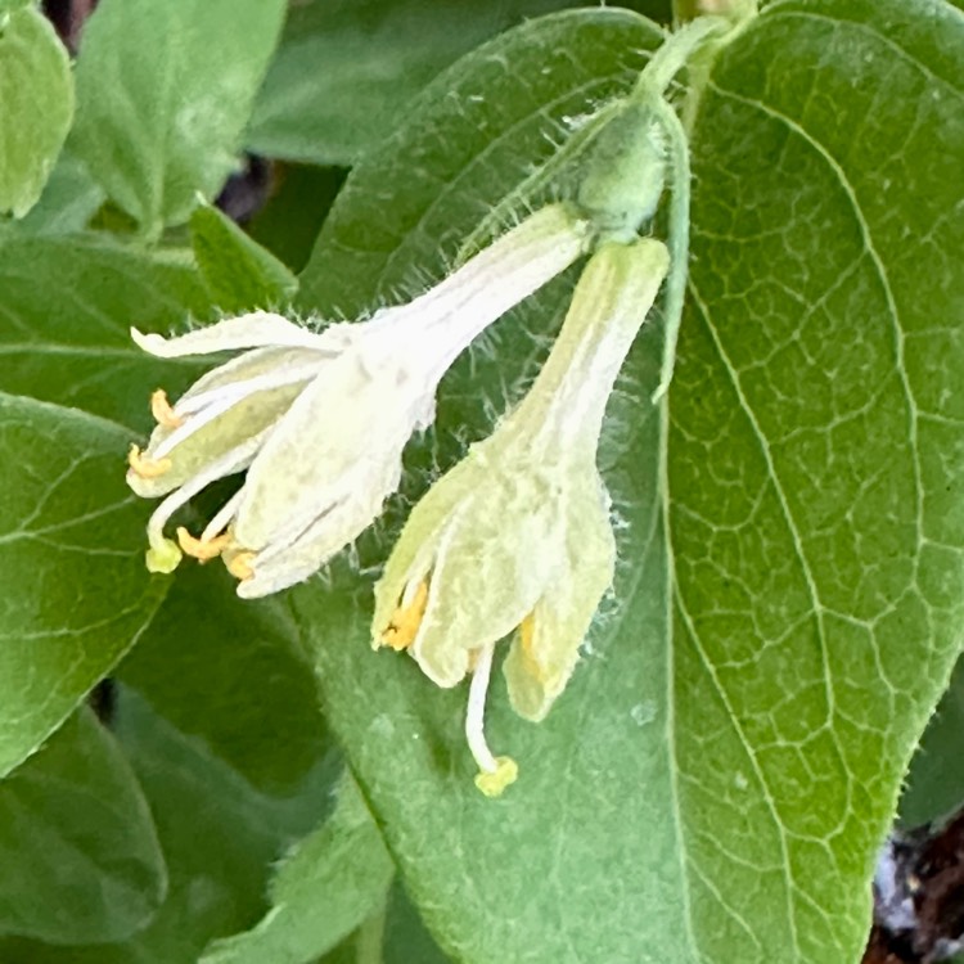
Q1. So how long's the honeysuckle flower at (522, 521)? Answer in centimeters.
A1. 1.5

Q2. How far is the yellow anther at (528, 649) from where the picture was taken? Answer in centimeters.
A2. 7.1

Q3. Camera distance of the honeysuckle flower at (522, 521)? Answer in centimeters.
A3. 6.9

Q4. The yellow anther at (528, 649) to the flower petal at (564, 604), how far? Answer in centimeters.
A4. 0.2

